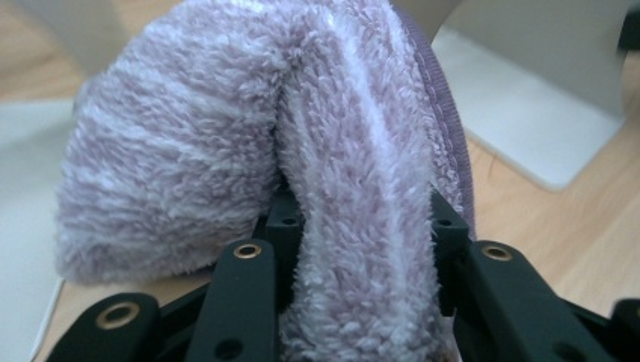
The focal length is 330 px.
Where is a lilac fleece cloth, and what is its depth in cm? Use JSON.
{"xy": [254, 88], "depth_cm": 7.9}
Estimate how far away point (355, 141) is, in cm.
7.1
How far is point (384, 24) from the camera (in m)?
0.084
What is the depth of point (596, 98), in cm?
20.7
